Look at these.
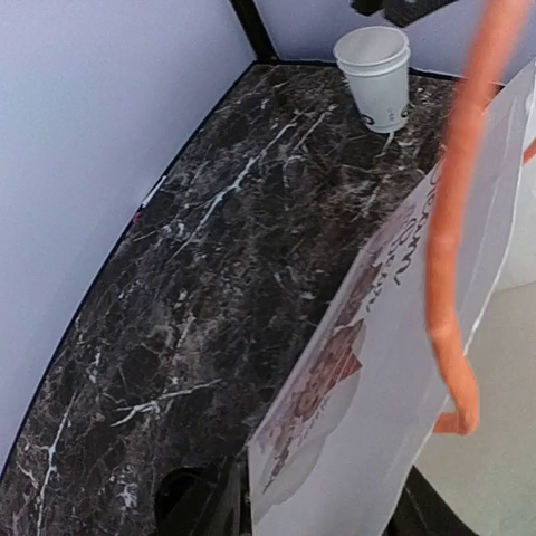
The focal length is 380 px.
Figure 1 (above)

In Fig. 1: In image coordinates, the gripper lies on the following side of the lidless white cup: left.
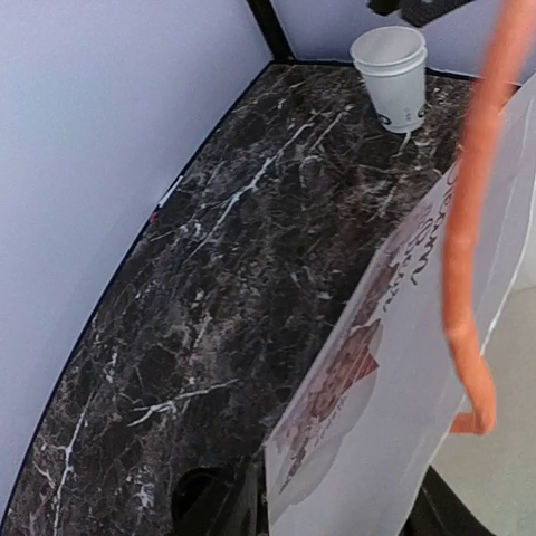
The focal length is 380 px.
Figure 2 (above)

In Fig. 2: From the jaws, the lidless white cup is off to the right as seen in the photo.
